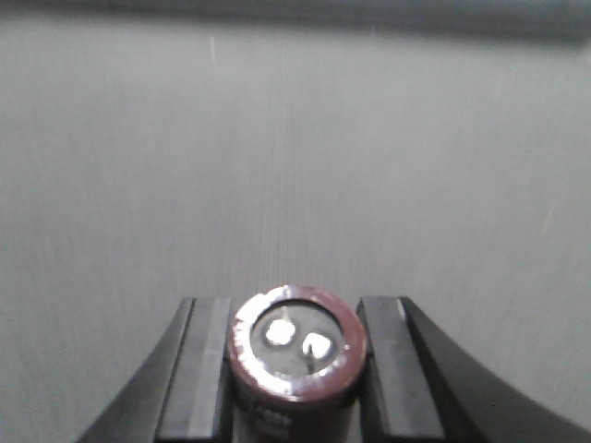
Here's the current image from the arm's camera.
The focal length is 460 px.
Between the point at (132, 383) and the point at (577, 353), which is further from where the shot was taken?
point at (577, 353)
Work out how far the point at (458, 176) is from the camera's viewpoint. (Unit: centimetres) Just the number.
35.6
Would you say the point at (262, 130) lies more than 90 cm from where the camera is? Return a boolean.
False
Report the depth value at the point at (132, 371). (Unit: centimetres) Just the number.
18.9
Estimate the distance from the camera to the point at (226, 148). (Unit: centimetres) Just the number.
35.0
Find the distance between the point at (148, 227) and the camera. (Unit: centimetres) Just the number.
25.8
